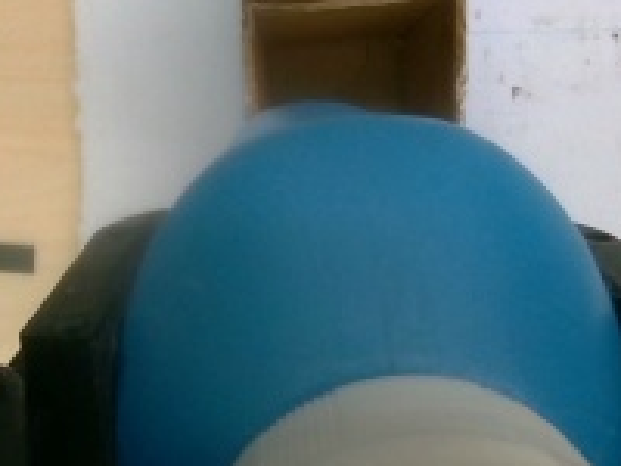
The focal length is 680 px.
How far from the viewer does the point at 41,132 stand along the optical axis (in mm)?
494

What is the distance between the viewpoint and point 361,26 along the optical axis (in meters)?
0.396

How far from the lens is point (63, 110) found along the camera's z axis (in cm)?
49.0

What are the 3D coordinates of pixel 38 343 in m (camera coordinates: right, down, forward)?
(-0.030, 0.012, 0.073)

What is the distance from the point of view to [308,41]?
0.454 m

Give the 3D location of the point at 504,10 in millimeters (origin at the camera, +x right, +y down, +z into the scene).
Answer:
(132, -152, 462)

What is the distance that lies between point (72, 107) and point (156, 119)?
0.218 ft

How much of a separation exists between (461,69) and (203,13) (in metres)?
0.232

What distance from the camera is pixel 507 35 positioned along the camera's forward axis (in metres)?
0.464

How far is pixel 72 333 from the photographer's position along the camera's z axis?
0.239 feet

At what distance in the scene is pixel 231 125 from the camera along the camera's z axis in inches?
18.84

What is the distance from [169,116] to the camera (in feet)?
1.570

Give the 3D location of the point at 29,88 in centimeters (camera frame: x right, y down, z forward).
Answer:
(-20.9, -10.7, 48.9)

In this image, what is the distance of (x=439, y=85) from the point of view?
1.126ft

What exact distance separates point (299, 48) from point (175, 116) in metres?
0.101

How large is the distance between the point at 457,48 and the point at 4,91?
348 mm

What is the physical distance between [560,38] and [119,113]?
31.2 cm
